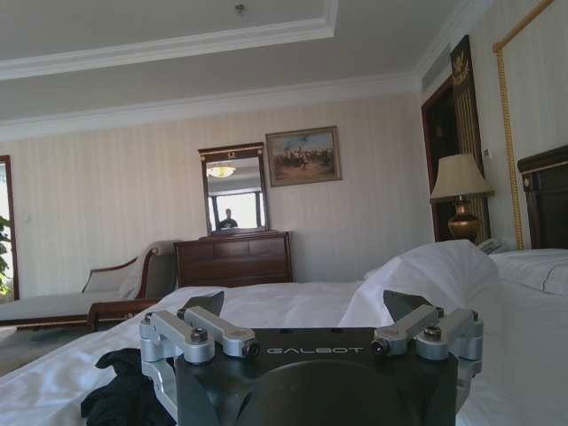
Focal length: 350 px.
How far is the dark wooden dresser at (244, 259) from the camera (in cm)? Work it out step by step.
Actual size ≈ 111.5 cm
Edge pixels: (177, 265), (289, 255)
Apparent size = √((289 - 177)² + (265 - 255)²) = 112 px
Distance = focal length · actual size / apparent size = 350 · 111.5 / 112 = 348.4 cm
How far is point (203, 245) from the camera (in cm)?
346.4
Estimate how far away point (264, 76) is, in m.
3.562
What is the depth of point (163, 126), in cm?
399.2
